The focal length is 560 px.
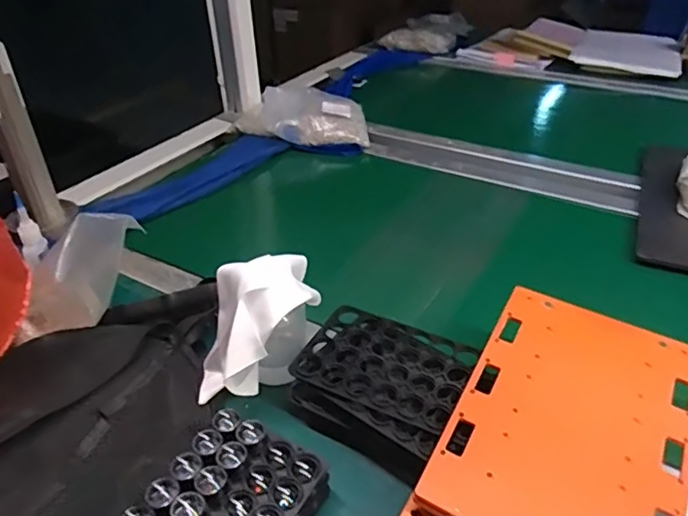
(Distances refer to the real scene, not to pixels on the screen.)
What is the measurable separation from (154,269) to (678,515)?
57.6 centimetres

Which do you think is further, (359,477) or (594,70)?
(594,70)

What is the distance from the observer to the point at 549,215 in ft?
2.451

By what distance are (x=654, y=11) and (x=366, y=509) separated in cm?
218.2

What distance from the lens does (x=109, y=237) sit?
0.543 m

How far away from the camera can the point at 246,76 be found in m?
1.060

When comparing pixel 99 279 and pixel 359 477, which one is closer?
pixel 359 477

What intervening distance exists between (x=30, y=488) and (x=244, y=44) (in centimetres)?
83.3

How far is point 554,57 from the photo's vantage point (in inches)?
52.04

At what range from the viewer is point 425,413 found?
43.9 cm

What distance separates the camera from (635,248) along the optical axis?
2.208 feet

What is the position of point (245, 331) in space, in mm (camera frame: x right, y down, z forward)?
(-84, 62, 471)

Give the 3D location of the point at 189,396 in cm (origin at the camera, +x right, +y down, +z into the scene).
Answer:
(-13.9, 12.5, 50.1)

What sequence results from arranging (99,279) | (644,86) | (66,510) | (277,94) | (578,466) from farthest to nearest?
(644,86), (277,94), (99,279), (66,510), (578,466)

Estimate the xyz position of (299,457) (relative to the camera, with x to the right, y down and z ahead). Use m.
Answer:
(-0.034, 0.153, 0.426)

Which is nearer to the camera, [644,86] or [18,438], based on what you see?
[18,438]

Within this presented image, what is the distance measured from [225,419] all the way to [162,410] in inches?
3.31

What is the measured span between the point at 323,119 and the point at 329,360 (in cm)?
58.7

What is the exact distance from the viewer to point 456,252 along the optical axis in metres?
0.708

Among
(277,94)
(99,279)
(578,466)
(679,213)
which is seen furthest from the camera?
(277,94)

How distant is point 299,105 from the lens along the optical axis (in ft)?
3.311

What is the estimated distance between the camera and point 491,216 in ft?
2.514

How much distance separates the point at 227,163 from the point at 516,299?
1.861ft
